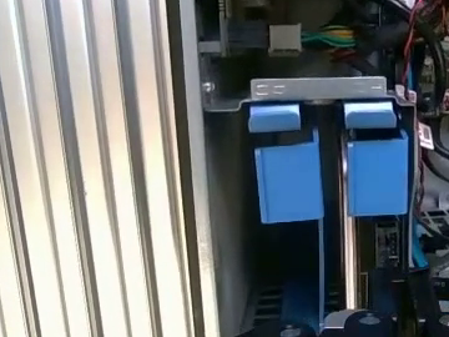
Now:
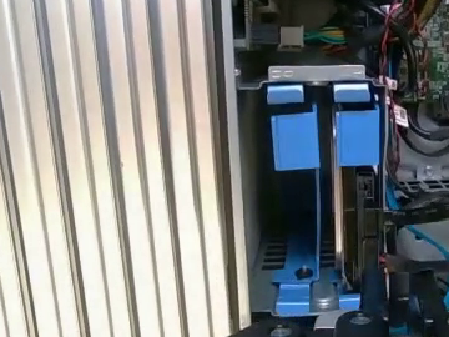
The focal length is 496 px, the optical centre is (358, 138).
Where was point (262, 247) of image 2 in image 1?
[252, 301]
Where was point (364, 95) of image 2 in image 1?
[388, 119]
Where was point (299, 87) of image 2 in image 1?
[295, 109]
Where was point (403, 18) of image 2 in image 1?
[428, 13]
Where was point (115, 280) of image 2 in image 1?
[79, 330]
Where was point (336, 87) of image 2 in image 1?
[347, 109]
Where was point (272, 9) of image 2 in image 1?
[259, 2]
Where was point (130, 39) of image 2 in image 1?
[93, 42]
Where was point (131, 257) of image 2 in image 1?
[98, 303]
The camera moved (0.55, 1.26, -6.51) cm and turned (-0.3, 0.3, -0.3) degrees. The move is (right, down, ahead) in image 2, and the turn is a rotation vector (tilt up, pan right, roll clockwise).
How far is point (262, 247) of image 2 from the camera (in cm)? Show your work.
In image 1: (252, 301)
Lens distortion: small
Without the rotation = (252, 301) rotated by (0.3, -0.3, 0.3) degrees = (249, 298)
Disparity in y = 298 - 247 = 51 px
Pixels from centre = 298 - 138 = 160 px
Depth = (focal length × move down - pixels from centre × move ahead) / disparity = (496 × 1.26 - 160 × (-6.51)) / 51 = (624.96 - (-1041.6)) / 51 = 1666.56 / 51 = 32.7 cm
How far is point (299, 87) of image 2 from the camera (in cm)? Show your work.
In image 1: (295, 109)
Lens distortion: small
Without the rotation = (295, 109) rotated by (0.3, -0.3, 0.3) degrees = (292, 106)
Disparity in y = 106 - 87 = 19 px
Pixels from centre = 106 - 138 = -32 px
Depth = (focal length × move down - pixels from centre × move ahead) / disparity = (496 × 1.26 - (-32) × (-6.51)) / 19 = (624.96 - 208.32) / 19 = 416.64 / 19 = 21.9 cm
